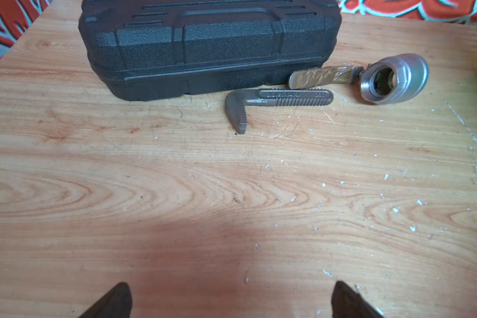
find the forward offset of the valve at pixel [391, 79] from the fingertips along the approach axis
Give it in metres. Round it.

0.16

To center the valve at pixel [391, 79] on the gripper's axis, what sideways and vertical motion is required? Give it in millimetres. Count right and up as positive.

166, 76

